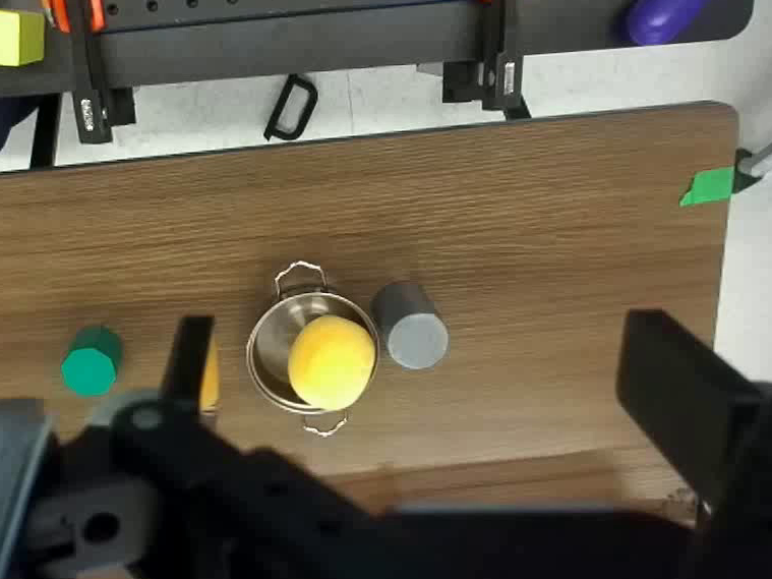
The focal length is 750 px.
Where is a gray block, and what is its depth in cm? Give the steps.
Pixel: (413, 331)
Endpoints: (381, 341), (435, 311)
Size in pixels = √((435 - 381)² + (341 - 311)²) = 62 px
Real size ≈ 4.5 cm
Distance from the camera = focal length × real size / size in pixels = 750 × 4.5 / 62 = 54.4 cm
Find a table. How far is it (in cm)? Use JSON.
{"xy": [572, 231], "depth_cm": 58.4}
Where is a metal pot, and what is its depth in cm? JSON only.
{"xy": [272, 347], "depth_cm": 59.3}
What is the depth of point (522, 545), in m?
0.090
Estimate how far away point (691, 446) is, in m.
0.135
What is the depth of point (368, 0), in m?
0.491
